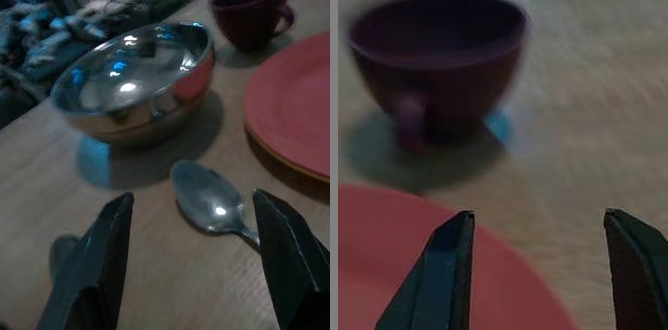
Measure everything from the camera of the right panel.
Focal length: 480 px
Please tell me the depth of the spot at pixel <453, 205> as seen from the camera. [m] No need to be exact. 0.22 meters
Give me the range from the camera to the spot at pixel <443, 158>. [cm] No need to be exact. 25 centimeters
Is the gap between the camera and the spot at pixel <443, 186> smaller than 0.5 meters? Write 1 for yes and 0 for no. 1
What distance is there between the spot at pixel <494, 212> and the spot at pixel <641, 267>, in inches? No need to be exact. 5 inches
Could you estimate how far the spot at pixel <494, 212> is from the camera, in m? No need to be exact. 0.22 meters
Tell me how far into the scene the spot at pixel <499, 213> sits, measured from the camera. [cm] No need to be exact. 22 centimeters
